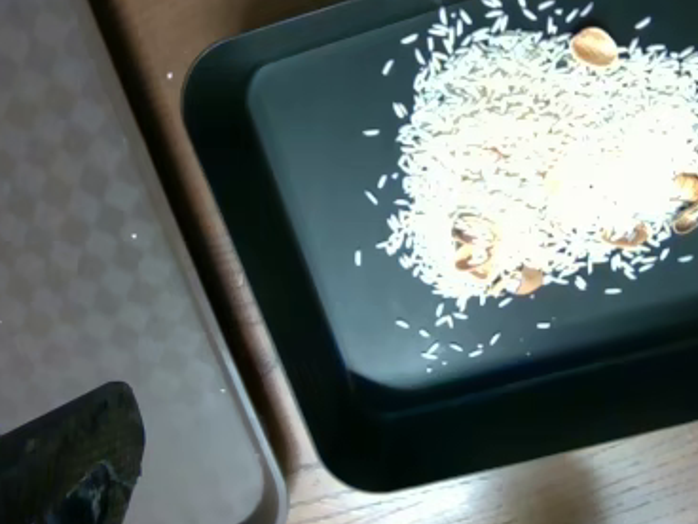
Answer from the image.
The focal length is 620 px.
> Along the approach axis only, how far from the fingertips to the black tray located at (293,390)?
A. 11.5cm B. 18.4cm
A
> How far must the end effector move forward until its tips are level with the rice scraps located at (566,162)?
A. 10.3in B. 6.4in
B
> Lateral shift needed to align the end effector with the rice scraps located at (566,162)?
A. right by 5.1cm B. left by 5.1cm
A
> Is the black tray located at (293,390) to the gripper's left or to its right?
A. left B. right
A
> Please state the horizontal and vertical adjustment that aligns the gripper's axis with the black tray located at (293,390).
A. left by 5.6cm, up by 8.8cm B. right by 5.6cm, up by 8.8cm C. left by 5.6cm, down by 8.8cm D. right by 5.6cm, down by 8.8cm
C
